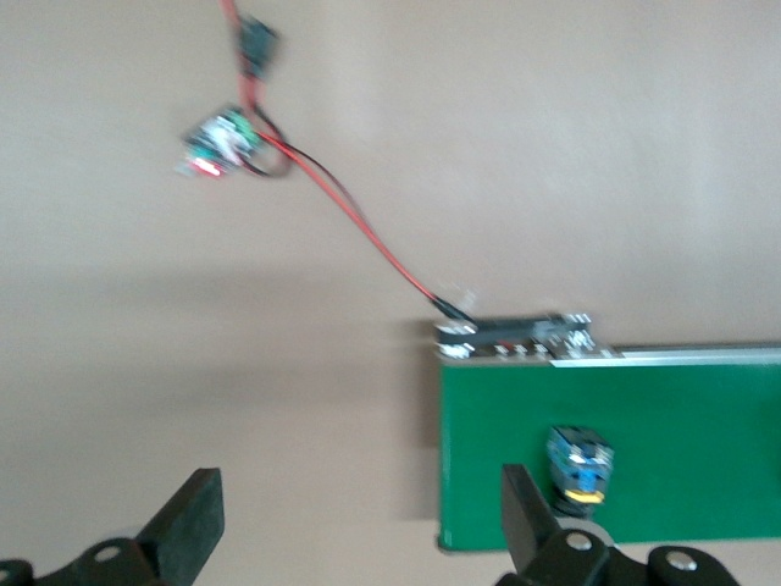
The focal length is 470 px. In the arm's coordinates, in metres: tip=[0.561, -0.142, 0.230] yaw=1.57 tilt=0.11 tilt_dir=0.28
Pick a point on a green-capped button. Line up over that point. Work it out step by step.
Green-capped button: pixel (577, 464)
Going straight down, the gripper lands at: (373, 319)
Gap right in the picture ≈ 0.142 m
Gap up in the picture ≈ -0.089 m
Picture right, in the arm's axes = (cos(yaw), sin(yaw)) = (cos(1.57), sin(1.57)) = (0.001, 1.000)
Picture up, in the arm's axes = (-sin(yaw), cos(yaw)) = (-1.000, 0.001)
Move = gap right × picture right + gap up × picture up = 0.142 × (0.001, 1.000) + (-0.089) × (-1.000, 0.001) = (0.089, 0.142) m
Target = tip + move = (0.561, -0.142) + (0.089, 0.142) = (0.650, 0.000) m
Length of the move = √(0.089² + 0.142²) = 0.168 m
Already lined up (within 0.02 m)? 0.168 ≥ 0.02, so no
